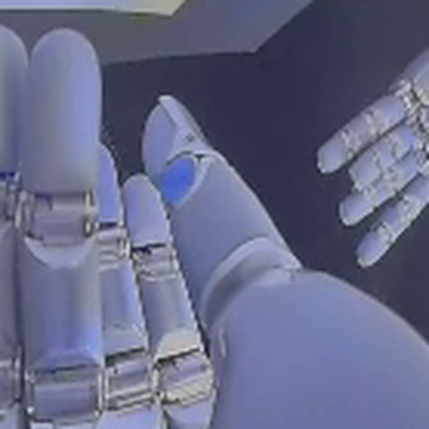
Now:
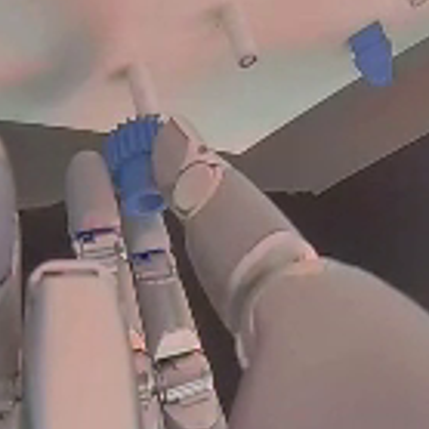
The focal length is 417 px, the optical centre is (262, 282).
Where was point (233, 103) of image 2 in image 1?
out of view
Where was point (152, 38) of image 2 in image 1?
out of view
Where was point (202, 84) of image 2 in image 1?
out of view
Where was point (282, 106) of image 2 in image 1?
out of view
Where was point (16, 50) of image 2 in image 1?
out of view
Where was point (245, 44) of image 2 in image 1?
out of view
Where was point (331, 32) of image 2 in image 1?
out of view
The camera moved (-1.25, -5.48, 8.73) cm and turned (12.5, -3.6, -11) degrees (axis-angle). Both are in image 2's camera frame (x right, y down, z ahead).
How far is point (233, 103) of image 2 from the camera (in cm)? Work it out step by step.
In image 1: out of view, so can't triangulate
Depth ≈ 22.5 cm
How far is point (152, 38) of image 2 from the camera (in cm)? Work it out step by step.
In image 1: out of view, so can't triangulate
Depth ≈ 13.6 cm
